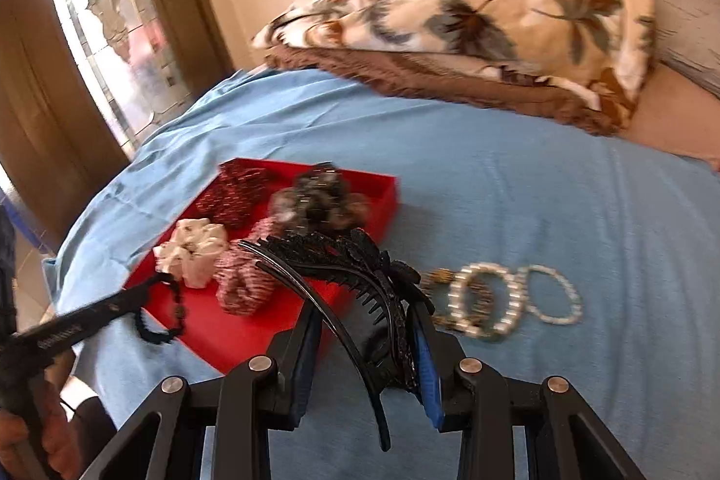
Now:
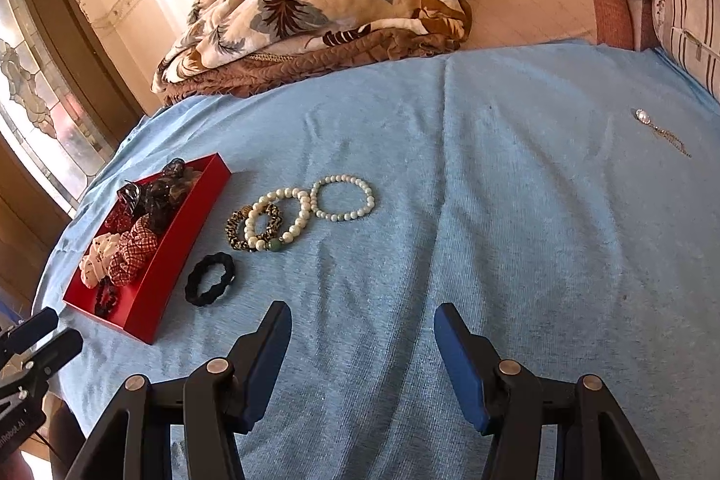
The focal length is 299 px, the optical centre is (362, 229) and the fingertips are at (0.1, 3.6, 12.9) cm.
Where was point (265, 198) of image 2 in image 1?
[473, 270]
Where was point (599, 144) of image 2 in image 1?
[716, 295]
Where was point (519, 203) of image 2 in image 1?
[670, 341]
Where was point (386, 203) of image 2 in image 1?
[587, 315]
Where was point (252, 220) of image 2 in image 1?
[460, 295]
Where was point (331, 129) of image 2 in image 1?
[524, 196]
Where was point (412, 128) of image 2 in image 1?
[601, 231]
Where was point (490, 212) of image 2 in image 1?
[653, 345]
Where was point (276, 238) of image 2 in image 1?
[489, 327]
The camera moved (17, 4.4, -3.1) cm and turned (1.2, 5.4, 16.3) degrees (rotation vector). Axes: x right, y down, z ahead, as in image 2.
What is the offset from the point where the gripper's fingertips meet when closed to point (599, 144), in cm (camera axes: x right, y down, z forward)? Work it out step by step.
Same point in image 1: (716, 295)
Lens distortion: large, but it has little effect on this depth
Corrected for the turn = (716, 295) rotated by (-1.2, -5.4, -16.3) degrees = (660, 206)
Parallax in y = 206 − 144 = 62 px
Pixels from centre = 206 − 229 = -23 px
Depth = (focal length × move down − pixels from centre × move ahead) / parallax = (299 × 4.4 − (-23) × (-3.1)) / 62 = (1315.6 − 71.3) / 62 = 1244.3 / 62 = 20.1 cm
Right of the camera ≈ 21.7 cm
Down from the camera ≈ -7.7 cm
From the fingertips = (right, down, depth) − fingertips = (21.7, -7.7, 20.1) − (0.1, 3.6, 12.9) = (21.6, -11.3, 7.2) cm
Between the fingers? no
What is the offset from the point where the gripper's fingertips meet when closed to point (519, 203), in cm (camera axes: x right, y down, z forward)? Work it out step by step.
Same point in image 1: (670, 341)
Lens distortion: too large to triangulate
Depth by eye ≈ 19.8 cm
Right of the camera ≈ 11.6 cm
Down from the camera ≈ -1.9 cm
From the fingertips = (right, down, depth) − fingertips = (11.6, -1.9, 19.8) − (0.1, 3.6, 12.9) = (11.5, -5.5, 6.9) cm
Between the fingers? no
